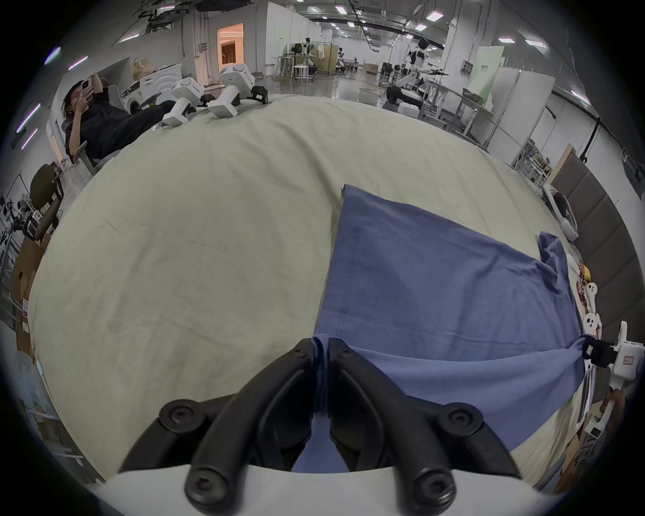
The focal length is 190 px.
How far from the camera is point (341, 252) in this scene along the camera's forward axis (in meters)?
0.181

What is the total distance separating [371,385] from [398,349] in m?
0.088

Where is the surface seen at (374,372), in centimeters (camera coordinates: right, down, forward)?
(2.3, 4.9, 7.2)

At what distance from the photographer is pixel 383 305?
15.6cm

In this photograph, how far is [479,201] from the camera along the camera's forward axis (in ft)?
0.923

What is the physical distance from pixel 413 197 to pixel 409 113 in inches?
126.55

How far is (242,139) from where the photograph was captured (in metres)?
0.314

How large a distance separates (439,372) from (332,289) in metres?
0.119

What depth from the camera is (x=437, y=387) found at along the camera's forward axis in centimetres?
11.5

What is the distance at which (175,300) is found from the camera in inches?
5.56

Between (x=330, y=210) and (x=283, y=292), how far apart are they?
11.0cm

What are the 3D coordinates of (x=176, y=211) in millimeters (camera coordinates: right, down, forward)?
(-192, -63, 200)

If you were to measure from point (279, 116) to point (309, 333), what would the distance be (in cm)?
52.3

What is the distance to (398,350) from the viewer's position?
135mm

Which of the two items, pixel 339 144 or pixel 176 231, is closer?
pixel 176 231

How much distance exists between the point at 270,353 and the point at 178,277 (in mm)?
118

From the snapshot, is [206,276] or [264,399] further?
[206,276]

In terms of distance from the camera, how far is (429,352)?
0.135m

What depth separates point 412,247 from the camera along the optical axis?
19.3cm

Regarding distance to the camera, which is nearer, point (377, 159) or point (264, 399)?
point (264, 399)

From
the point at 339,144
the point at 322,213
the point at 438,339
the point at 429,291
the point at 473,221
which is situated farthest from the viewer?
the point at 339,144

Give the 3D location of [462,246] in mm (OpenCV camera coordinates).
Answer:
(185, -17, 208)

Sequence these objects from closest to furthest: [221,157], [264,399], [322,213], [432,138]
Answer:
[264,399]
[322,213]
[221,157]
[432,138]
